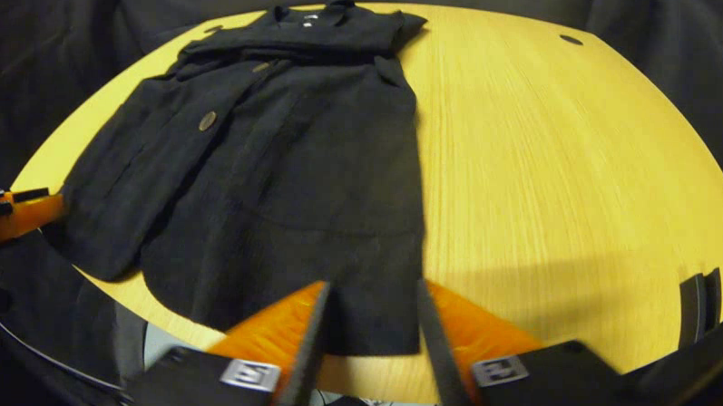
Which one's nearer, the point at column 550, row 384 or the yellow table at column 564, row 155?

the point at column 550, row 384

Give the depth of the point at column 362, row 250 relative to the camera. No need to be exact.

180 millimeters

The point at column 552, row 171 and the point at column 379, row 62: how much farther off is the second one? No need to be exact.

99 millimeters

